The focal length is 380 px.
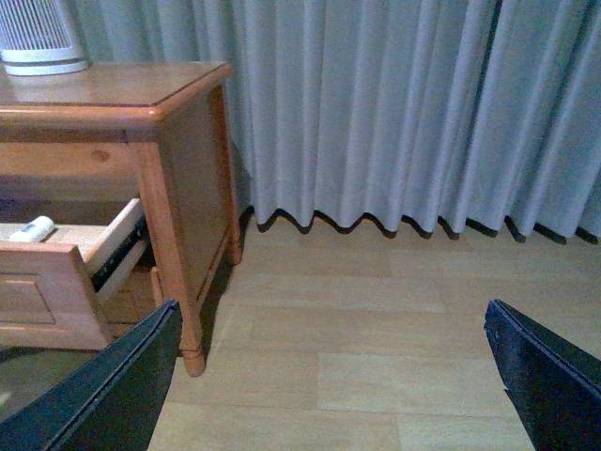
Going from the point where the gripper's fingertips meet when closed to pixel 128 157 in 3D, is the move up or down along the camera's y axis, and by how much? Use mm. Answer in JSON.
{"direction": "up", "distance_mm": 117}

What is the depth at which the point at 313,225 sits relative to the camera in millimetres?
1182

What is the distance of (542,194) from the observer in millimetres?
1039

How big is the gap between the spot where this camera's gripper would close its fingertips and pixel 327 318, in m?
0.77

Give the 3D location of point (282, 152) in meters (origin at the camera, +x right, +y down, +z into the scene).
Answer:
(-0.051, -0.213, 1.034)

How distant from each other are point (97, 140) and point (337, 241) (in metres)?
0.75

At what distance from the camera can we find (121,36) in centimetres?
89.0

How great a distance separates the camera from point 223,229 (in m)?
0.78

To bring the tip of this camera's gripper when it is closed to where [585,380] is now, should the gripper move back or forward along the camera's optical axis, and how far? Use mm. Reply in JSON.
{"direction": "back", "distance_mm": 30}

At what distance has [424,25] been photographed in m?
0.83

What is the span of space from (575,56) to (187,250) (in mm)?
973

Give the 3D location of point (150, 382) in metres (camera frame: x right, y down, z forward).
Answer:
(-0.034, 0.034, 0.084)

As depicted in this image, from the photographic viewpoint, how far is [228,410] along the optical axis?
65.0 cm

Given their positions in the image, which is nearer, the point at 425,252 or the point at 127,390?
the point at 127,390

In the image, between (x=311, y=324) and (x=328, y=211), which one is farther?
(x=328, y=211)

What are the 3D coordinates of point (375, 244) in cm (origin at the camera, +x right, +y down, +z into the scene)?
(21.8, 4.3, 110.0)

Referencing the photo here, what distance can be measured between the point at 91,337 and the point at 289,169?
29.23 inches

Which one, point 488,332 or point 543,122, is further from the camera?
point 543,122

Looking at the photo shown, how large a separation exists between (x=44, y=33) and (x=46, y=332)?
52.7 cm

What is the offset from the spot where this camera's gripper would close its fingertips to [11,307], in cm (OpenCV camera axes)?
(-30.4, 5.7, 27.9)

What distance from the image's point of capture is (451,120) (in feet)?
3.04

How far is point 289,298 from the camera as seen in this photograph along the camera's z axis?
90.7cm

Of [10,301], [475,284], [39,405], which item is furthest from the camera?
[475,284]

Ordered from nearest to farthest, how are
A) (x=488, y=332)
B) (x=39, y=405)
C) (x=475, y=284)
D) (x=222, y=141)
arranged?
(x=39, y=405)
(x=488, y=332)
(x=222, y=141)
(x=475, y=284)

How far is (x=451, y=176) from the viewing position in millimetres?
1071

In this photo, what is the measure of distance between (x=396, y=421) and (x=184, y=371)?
0.40m

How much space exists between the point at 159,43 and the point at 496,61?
0.81 metres
